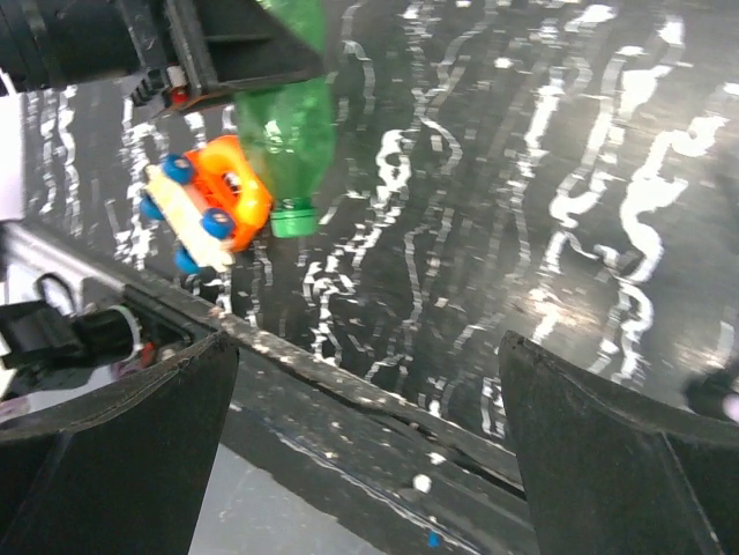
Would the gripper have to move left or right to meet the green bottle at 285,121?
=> Left
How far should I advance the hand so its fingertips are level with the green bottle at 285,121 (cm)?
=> 16.7 cm
